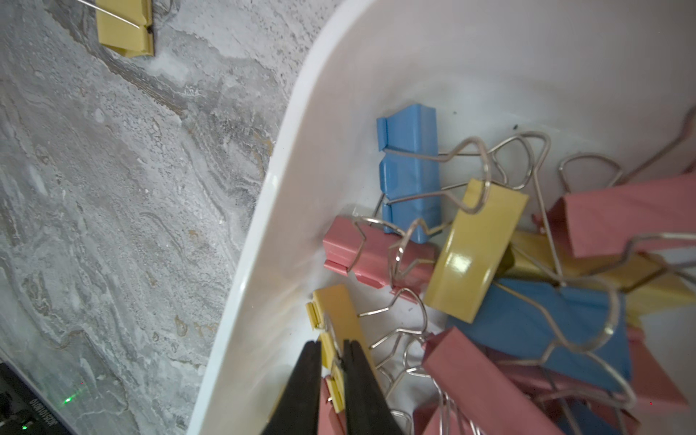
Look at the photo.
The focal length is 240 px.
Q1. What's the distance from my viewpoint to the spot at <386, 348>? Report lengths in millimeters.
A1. ~134 mm

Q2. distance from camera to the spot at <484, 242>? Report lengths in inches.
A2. ~3.4 in

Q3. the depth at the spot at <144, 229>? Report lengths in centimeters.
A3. ~19.0 cm

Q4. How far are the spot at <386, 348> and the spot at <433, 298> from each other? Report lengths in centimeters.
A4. ~5.5 cm

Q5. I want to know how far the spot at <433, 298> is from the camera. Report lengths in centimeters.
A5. ~9.6 cm

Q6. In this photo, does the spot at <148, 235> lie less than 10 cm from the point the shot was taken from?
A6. no

